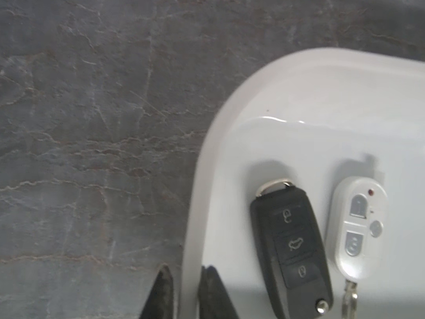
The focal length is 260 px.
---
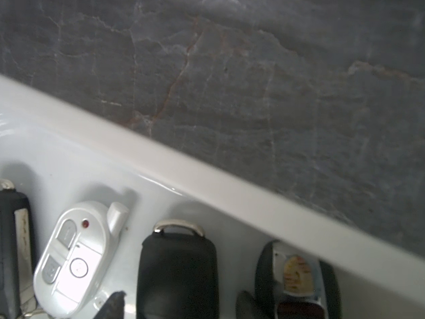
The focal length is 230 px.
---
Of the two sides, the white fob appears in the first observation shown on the right.
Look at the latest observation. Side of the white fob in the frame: left.
